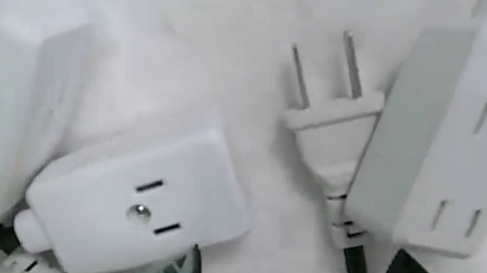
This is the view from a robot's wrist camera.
A gripper closing on the small white socket block at (155, 191) needs an opening of about 0.031 meters.
The length of the small white socket block at (155, 191) is about 0.056 meters.
The camera sees the white outlet block at (470, 95) at a depth of 0.099 meters.
